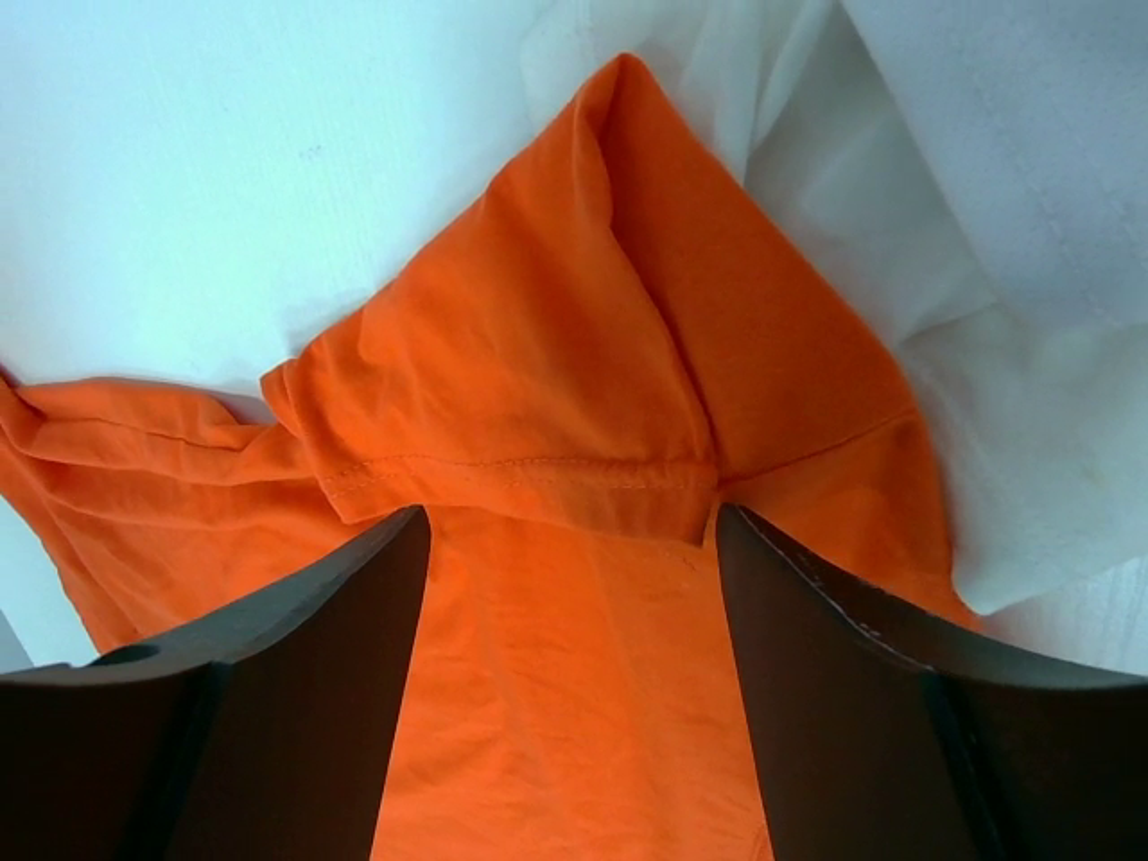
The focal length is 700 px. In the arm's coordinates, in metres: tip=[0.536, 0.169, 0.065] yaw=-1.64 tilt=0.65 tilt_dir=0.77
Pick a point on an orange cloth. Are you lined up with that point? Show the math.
Orange cloth: at (612, 357)
Spot straight below the gripper: (607, 486)
Error right in the image ≈ -0.003 m
Error up in the image ≈ 0.029 m
Image right, in the arm's axes = (cos(yaw), sin(yaw)) = (cos(-1.64), sin(-1.64)) = (-0.069, -0.998)
Image up, in the arm's axes = (-sin(yaw), cos(yaw)) = (0.998, -0.069)
Move = error right × image right + error up × image up = -0.003 × (-0.069, -0.998) + 0.029 × (0.998, -0.069) = (0.029, 0.001) m
Target = tip + move = (0.536, 0.169) + (0.029, 0.001) = (0.565, 0.170) m
Length of the move = √(0.029² + 0.001²) = 0.029 m
Lined up (within 0.02 m)? 0.029 ≥ 0.02, so no
